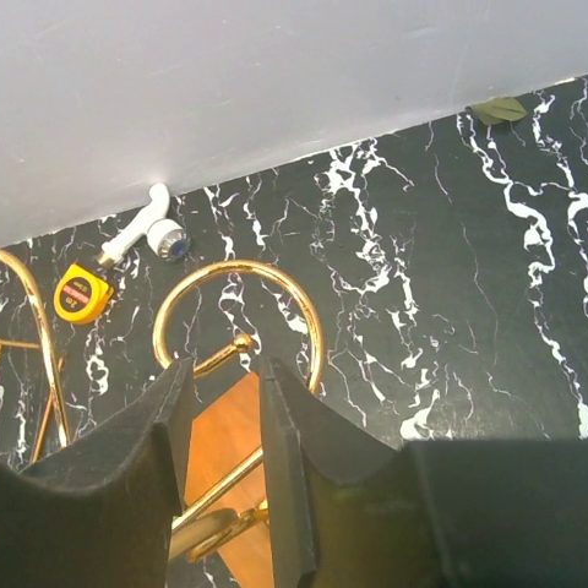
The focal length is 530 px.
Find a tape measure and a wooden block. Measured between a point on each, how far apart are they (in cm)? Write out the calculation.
Tape measure: pixel (85, 290), depth ≈ 56.8 cm
Wooden block: pixel (226, 428), depth ≈ 47.8 cm
Offset in the image plane ≈ 19.6 cm
Depth offset = 56.8 − 47.8 = 9.0 cm
Distance = √(offset in the image plane² + depth offset²) = √(19.6² + 9.0²) = 21.6 cm
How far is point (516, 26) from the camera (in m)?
0.43
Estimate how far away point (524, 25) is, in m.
0.43
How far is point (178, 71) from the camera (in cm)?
44.0
